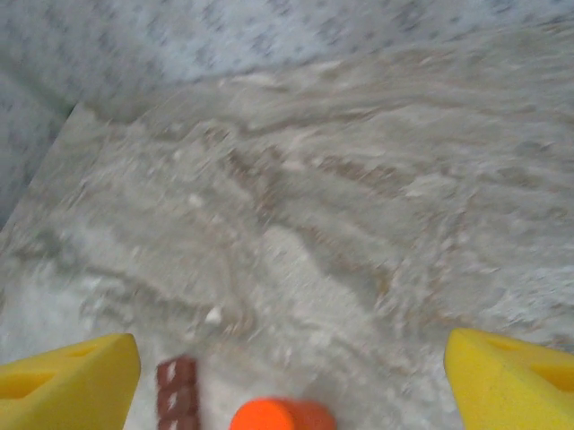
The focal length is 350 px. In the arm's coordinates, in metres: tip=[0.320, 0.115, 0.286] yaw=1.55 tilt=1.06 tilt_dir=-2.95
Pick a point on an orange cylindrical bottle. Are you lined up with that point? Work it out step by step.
Orange cylindrical bottle: at (260, 414)
Going straight down, the gripper lands at: (403, 412)
Gap right in the picture ~ -0.085 m
Gap up in the picture ~ -0.004 m
Picture right, in the arm's axes = (cos(yaw), sin(yaw)) = (cos(1.55), sin(1.55)) = (0.021, 1.000)
Picture up, in the arm's axes = (-sin(yaw), cos(yaw)) = (-1.000, 0.021)
Move = gap right * picture right + gap up * picture up = -0.085 * (0.021, 1.000) + (-0.004) * (-1.000, 0.021) = (0.002, -0.085) m
New position = tip + move = (0.320, 0.115) + (0.002, -0.085) = (0.322, 0.030) m
Length of the move = sqrt(0.002**2 + (-0.085)**2) = 0.085 m
Lined up (within 0.02 m)? 0.085 >= 0.02, so no
